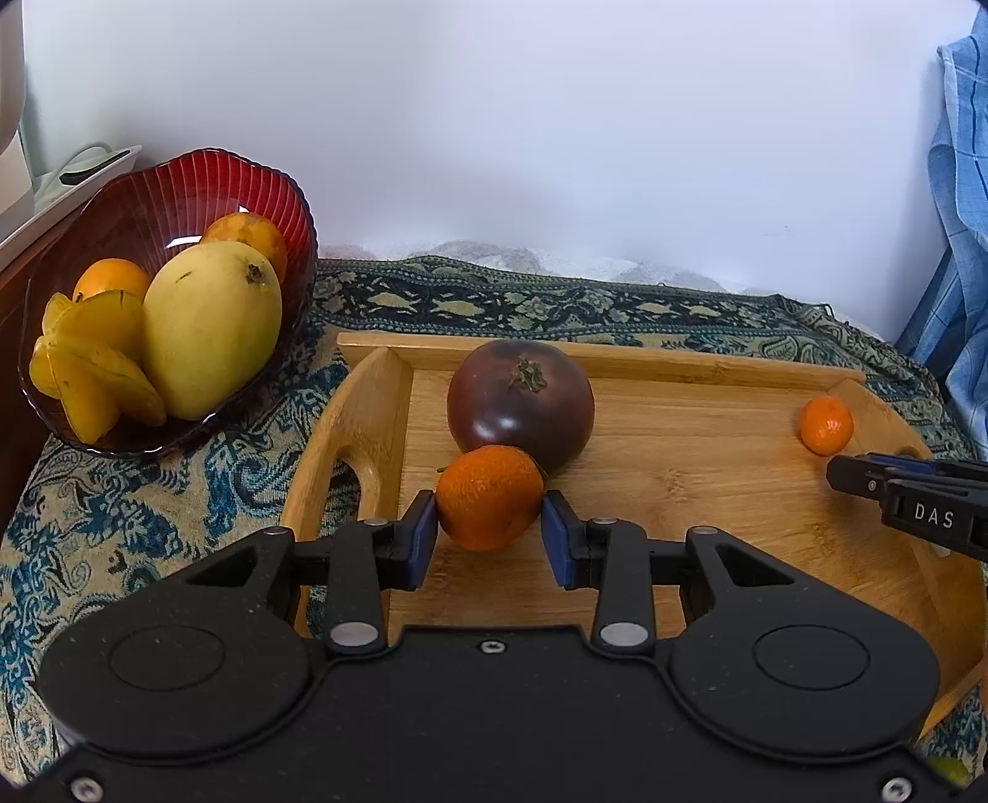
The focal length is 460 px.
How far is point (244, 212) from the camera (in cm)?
24.8
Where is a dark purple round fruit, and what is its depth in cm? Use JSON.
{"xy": [520, 405], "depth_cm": 18.4}
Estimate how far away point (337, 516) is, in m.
0.183
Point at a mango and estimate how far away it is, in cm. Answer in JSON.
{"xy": [213, 327], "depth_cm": 18.2}
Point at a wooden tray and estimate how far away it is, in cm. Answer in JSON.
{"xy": [680, 481], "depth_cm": 21.3}
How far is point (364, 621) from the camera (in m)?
0.064
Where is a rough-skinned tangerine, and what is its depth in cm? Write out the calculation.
Position in the image: (489, 495)
Edge pixels: (446, 532), (533, 460)
Apparent span = √((533 - 446)² + (532 - 460)²) = 113 px
True span ≈ 3.6 cm
Distance = focal length × true span / apparent span = 460 × 3.6 / 113 = 14.7 cm
